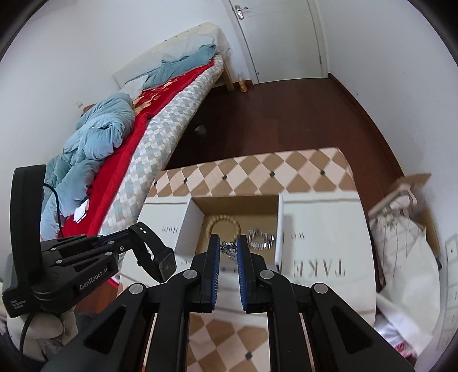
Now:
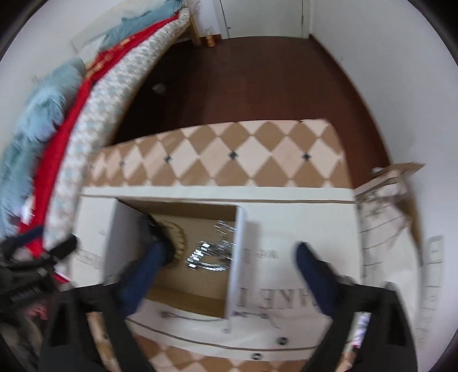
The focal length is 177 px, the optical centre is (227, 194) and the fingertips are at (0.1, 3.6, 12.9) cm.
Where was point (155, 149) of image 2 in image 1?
[214, 171]
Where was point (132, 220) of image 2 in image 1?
[198, 218]
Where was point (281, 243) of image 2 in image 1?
[307, 229]
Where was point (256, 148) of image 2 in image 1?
[288, 169]
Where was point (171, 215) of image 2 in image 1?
[228, 214]
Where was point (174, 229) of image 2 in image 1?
[231, 222]
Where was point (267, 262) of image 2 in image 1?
[298, 242]
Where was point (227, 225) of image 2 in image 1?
[270, 217]
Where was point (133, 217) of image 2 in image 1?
[199, 216]
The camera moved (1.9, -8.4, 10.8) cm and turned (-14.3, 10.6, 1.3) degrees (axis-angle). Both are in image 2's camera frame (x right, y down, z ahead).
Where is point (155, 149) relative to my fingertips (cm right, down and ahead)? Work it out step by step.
Match in image 1: (214, 171)
Lens distortion: too large to triangulate
Depth: about 31.5 cm
Right of the camera: about -13.9 cm
Down from the camera: about -8.7 cm
From the fingertips = (right, down, depth) - fingertips = (-13.9, -8.7, 31.5) - (0.1, 3.6, 12.9) = (-14.0, -12.3, 18.6) cm
If I closed now, would that point be between the fingertips? no
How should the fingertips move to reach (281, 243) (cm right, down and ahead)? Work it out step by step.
Match in image 1: (307, 229)
Lens distortion: small
Without the rotation = (307, 229) rotated by (14.3, -10.6, -1.3) degrees = (269, 182)
Disparity in y = 182 - 243 = -61 px
Pixels from centre = 182 - 194 = -12 px
Depth = (focal length * move down - pixels from centre * move ahead) / disparity = (177 * (-8.4) - (-12) * 10.8) / (-61) = (-1486.8 - (-129.6)) / (-61) = -1357.2 / (-61) = 22.2 cm
Right of the camera: about 7.2 cm
Down from the camera: about 6.6 cm
From the fingertips = (right, down, depth) - fingertips = (7.2, 6.6, 22.2) - (0.1, 3.6, 12.9) = (7.1, 3.0, 9.3) cm
If I closed now, would that point be between the fingertips? no
